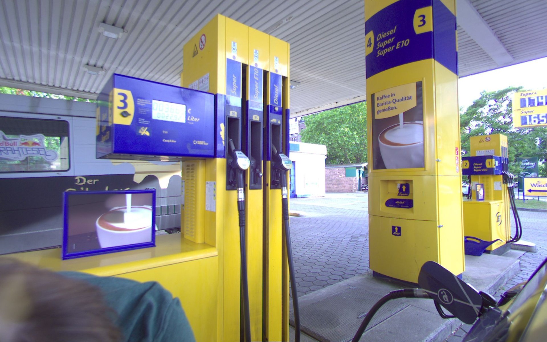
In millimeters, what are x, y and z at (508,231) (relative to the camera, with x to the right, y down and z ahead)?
(7010, 1811, 8295)

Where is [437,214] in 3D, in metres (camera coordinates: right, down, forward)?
(7.67, 2.05, 12.93)

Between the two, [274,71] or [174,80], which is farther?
[274,71]

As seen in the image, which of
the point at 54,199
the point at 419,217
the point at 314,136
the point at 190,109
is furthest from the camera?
the point at 314,136

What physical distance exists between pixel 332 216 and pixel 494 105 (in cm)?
2257

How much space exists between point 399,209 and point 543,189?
11.2 m

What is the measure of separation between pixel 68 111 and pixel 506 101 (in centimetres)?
3019

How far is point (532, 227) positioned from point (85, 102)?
42.3 feet

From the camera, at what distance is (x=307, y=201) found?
794 inches

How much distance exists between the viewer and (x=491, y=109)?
24.1 m

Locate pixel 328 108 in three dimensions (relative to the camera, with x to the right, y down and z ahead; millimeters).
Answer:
(2678, -2605, 12977)

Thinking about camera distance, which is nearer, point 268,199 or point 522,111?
point 268,199

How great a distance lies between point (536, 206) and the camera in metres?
15.6

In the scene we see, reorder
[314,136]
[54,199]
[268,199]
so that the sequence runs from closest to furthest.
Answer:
[54,199] → [268,199] → [314,136]

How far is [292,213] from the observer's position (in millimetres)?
11440

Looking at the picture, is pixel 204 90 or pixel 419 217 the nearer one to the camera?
pixel 204 90

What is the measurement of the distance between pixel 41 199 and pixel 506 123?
113ft

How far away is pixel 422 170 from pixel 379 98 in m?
1.06

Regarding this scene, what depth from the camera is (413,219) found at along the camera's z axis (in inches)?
430

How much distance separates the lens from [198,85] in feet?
4.51

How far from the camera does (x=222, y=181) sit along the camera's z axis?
865 inches

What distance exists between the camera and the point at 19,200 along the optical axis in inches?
156

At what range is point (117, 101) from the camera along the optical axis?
1.30 metres
